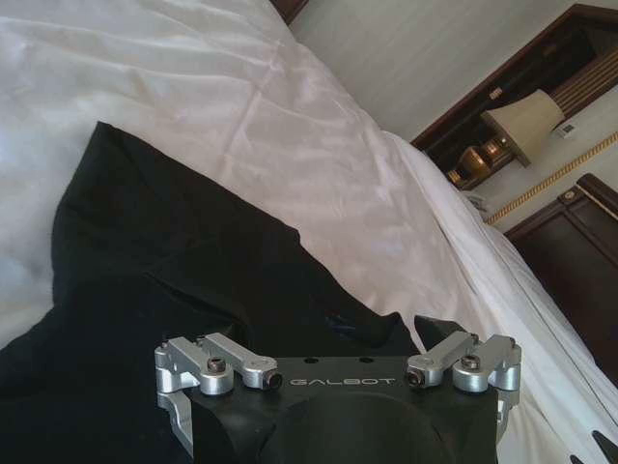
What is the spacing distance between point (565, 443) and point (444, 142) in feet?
10.512

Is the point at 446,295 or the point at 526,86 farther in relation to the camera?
the point at 526,86

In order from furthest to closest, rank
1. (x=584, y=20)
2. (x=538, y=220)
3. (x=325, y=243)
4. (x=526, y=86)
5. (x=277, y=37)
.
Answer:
(x=526, y=86), (x=584, y=20), (x=538, y=220), (x=277, y=37), (x=325, y=243)

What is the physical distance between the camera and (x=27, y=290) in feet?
0.583

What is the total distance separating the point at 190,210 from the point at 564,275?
2.002 meters

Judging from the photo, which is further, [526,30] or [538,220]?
[526,30]

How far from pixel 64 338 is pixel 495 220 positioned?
248.2cm

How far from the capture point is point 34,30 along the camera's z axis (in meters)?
0.285

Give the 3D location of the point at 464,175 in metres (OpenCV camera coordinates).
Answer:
(0.986, -0.400, 2.427)

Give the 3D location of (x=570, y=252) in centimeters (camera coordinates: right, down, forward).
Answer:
(126.0, 7.1, 183.4)

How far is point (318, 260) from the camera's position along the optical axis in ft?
1.348

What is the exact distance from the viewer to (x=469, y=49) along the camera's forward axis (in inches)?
124.90

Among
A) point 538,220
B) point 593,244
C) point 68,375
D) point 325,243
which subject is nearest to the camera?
point 68,375

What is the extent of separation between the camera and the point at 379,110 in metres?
3.453

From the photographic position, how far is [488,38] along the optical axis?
3.122 meters

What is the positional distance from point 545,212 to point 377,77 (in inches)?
74.94

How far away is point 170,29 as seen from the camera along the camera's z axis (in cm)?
48.8

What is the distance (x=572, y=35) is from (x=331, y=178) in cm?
344.6

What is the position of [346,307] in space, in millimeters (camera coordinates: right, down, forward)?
(34, 68, 370)

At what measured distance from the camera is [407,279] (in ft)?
1.979

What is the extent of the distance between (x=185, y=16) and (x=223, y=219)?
0.421 metres

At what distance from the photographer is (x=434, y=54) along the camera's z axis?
3186 mm
